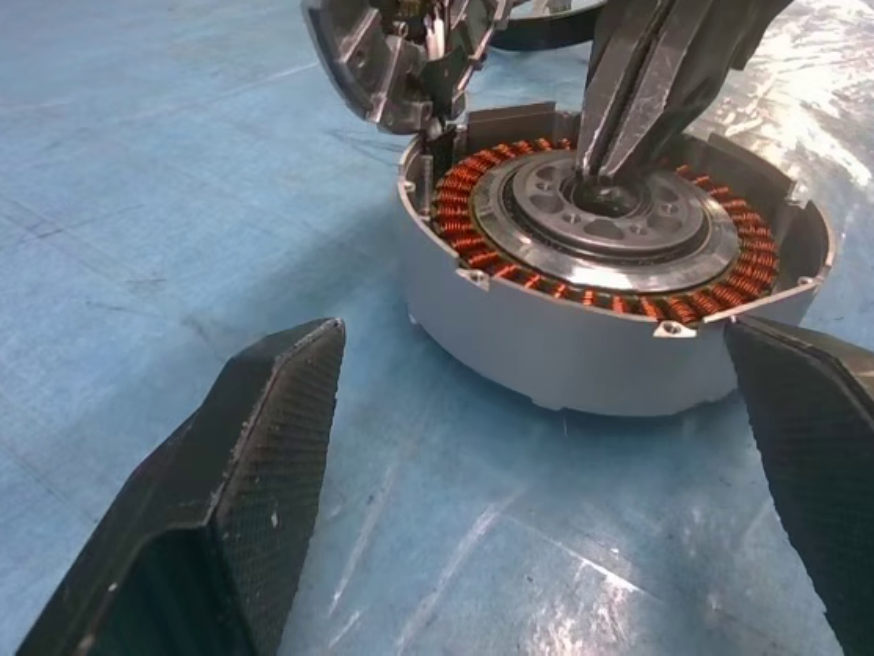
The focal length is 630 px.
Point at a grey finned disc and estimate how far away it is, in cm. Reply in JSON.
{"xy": [675, 240], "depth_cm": 13.1}
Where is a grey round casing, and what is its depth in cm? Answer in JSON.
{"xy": [573, 357], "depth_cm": 11.3}
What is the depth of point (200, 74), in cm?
25.4
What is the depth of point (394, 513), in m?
0.110
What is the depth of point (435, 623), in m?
0.098
